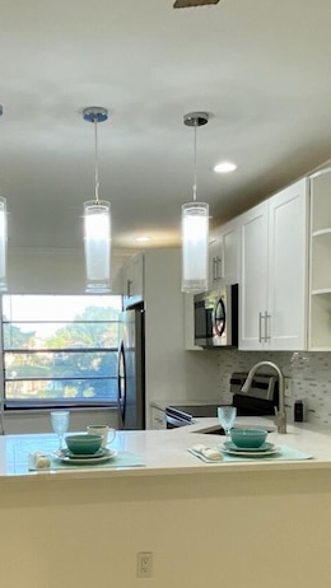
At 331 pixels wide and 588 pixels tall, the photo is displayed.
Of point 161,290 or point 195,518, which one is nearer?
point 195,518

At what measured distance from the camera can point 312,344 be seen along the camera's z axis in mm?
3036

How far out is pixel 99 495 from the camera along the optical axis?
2.32m

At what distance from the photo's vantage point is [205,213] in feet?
8.55

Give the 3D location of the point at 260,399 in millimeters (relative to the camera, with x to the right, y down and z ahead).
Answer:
(636, 742, 3992)

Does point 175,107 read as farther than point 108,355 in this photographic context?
No

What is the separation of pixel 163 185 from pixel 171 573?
2314 mm

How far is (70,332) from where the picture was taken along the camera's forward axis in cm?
598

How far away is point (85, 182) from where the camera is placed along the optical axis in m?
3.63

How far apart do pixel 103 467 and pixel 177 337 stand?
275cm

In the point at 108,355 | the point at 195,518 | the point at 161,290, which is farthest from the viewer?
the point at 108,355

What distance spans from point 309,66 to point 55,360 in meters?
4.23

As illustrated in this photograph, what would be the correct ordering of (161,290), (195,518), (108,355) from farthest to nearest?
(108,355)
(161,290)
(195,518)

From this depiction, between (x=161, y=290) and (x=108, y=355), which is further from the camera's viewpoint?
(x=108, y=355)

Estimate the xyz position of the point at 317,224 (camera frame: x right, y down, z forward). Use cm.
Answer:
(74, -31, 309)

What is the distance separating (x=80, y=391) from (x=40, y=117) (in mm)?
3728

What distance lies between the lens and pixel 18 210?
14.0ft

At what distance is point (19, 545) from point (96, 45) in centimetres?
186

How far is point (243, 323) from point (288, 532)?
165 centimetres

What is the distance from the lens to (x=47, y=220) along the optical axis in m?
4.63

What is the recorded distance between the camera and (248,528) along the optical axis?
2463 millimetres

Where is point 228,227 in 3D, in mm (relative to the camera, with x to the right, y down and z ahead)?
(435, -436, 4415)

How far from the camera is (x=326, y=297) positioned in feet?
10.1
